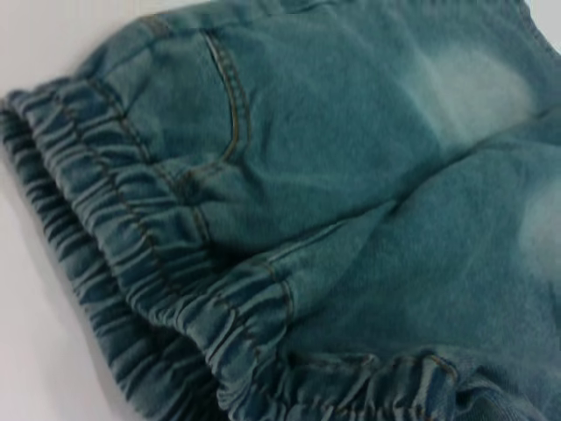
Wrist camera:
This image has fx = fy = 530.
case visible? No.
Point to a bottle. Bottle not visible.
does the point at x=547, y=264 sit further than 18 centimetres away from the lens Yes.
Give a pixel on the gathered waist, and its distance along the optical axis in centimeters. x=131, y=262, 20.6 centimetres
What's the z-distance of the point at x=450, y=311 from the camera? About 27.9 centimetres.
